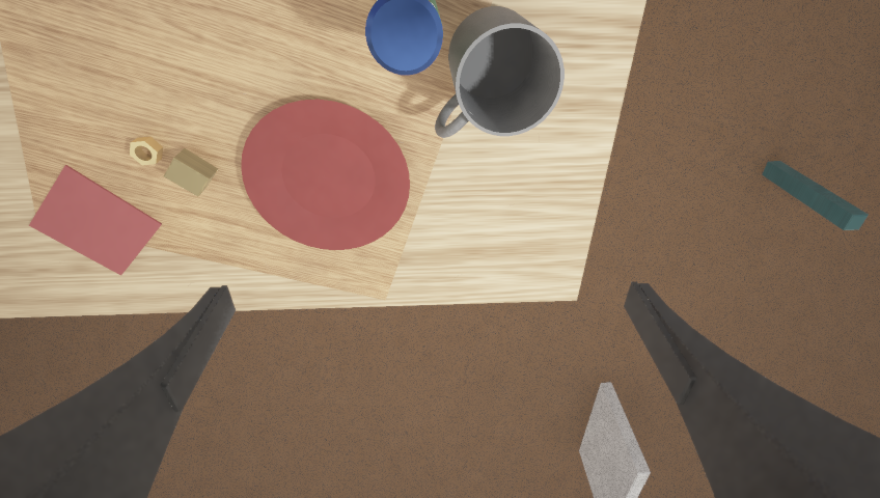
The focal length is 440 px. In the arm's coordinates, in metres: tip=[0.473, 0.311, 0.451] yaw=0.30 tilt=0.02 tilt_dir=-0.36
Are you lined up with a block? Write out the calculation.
Block: pixel (190, 172)
Where the gripper would land: (422, 38)
Gap right in the image ≈ -0.246 m
Gap up in the image ≈ -0.124 m
Image right, in the arm's axes = (cos(yaw), sin(yaw)) = (cos(0.30), sin(0.30)) = (0.955, 0.296)
Image up, in the arm's axes = (-sin(yaw), cos(yaw)) = (-0.296, 0.955)
Move = gap right × image right + gap up × image up = -0.246 × (0.955, 0.296) + (-0.124) × (-0.296, 0.955) = (-0.198, -0.191) m
Target = tip + move = (0.473, 0.311) + (-0.198, -0.191) = (0.275, 0.120) m
Distance to move = √((-0.198)² + (-0.191)²) = 0.275 m
Lined up (within 0.02 m)? 0.275 ≥ 0.02, so no
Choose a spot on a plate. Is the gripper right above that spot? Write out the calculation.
Plate: pixel (325, 174)
Where the gripper would land: (422, 38)
Gap right in the image ≈ -0.111 m
Gap up in the image ≈ -0.139 m
Image right, in the arm's axes = (cos(yaw), sin(yaw)) = (cos(0.30), sin(0.30)) = (0.955, 0.296)
Image up, in the arm's axes = (-sin(yaw), cos(yaw)) = (-0.296, 0.955)
Move = gap right × image right + gap up × image up = -0.111 × (0.955, 0.296) + (-0.139) × (-0.296, 0.955) = (-0.065, -0.166) m
Target = tip + move = (0.473, 0.311) + (-0.065, -0.166) = (0.408, 0.145) m
Distance to move = √((-0.065)² + (-0.166)²) = 0.178 m
Lined up (within 0.02 m)? 0.178 ≥ 0.02, so no
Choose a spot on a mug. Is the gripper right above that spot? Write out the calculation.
Mug: pixel (501, 74)
Where the gripper would land: (422, 38)
Gap right in the image ≈ 0.078 m
Gap up in the image ≈ -0.032 m
Image right, in the arm's axes = (cos(yaw), sin(yaw)) = (cos(0.30), sin(0.30)) = (0.955, 0.296)
Image up, in the arm's axes = (-sin(yaw), cos(yaw)) = (-0.296, 0.955)
Move = gap right × image right + gap up × image up = 0.078 × (0.955, 0.296) + (-0.032) × (-0.296, 0.955) = (0.084, -0.007) m
Target = tip + move = (0.473, 0.311) + (0.084, -0.007) = (0.557, 0.304) m
Distance to move = √(0.084² + (-0.007)²) = 0.084 m
Lined up (within 0.02 m)? 0.084 ≥ 0.02, so no
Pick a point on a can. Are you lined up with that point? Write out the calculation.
Can: pixel (404, 34)
Where the gripper would land: (422, 38)
Gap right in the image ≈ -0.013 m
Gap up in the image ≈ 0.025 m
Image right, in the arm's axes = (cos(yaw), sin(yaw)) = (cos(0.30), sin(0.30)) = (0.955, 0.296)
Image up, in the arm's axes = (-sin(yaw), cos(yaw)) = (-0.296, 0.955)
Move = gap right × image right + gap up × image up = -0.013 × (0.955, 0.296) + 0.025 × (-0.296, 0.955) = (-0.020, 0.020) m
Target = tip + move = (0.473, 0.311) + (-0.020, 0.020) = (0.453, 0.331) m
Distance to move = √((-0.020)² + 0.020²) = 0.028 m
Lined up (within 0.02 m)? 0.028 ≥ 0.02, so no
